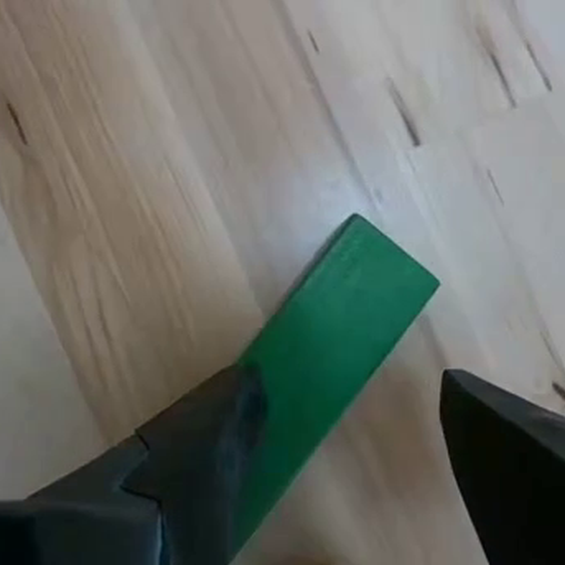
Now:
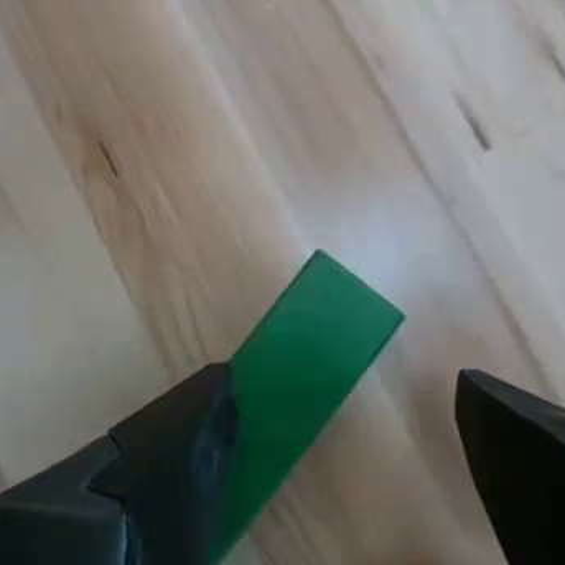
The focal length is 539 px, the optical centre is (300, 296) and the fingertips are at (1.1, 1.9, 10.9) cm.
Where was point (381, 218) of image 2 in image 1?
[303, 207]
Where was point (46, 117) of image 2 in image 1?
out of view
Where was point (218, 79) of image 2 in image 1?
[141, 40]
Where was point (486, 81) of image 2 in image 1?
[422, 74]
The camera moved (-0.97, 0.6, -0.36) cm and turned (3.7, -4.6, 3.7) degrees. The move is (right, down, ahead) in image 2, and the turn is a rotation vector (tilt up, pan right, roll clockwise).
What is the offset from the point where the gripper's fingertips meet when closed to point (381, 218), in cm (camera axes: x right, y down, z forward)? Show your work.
In image 1: (303, 207)
Lens distortion: small
Without the rotation = (303, 207) rotated by (-3.7, 4.6, -3.7) degrees = (342, 241)
Disparity in x = 342 − 381 = -39 px
Pixels from centre = 342 − 300 = 42 px
Depth = (focal length × move right − pixels from centre × move ahead) / disparity = (539 × (-0.97) − 42 × (-0.36)) / (-39) = (-522.83 − (-15.12)) / (-39) = -507.71 / (-39) = 13.0 cm
Right of the camera = (x − centre x) × depth / focal length = (381 − 300) × 13.0 / 539 = 2.0 cm
Down from the camera = (y − centre y) × depth / focal length = (218 − 296) × 13.0 / 539 = -1.9 cm
From the fingertips = (right, down, depth) − fingertips = (2.0, -1.9, 13.0) − (1.1, 1.9, 10.9) = (0.9, -3.8, 2.1) cm
Between the fingers? no
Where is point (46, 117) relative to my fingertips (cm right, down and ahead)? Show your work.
In image 1: out of view, so can't triangulate
Depth ≈ 13.2 cm
Right of the camera = (x − centre x) × depth / focal length = (46 − 300) × 13.2 / 539 = -6.2 cm
Down from the camera = (y − centre y) × depth / focal length = (117 − 296) × 13.2 / 539 = -4.4 cm
From the fingertips = (right, down, depth) − fingertips = (-6.2, -4.4, 13.2) − (1.1, 1.9, 10.9) = (-7.3, -6.3, 2.3) cm
Between the fingers? no
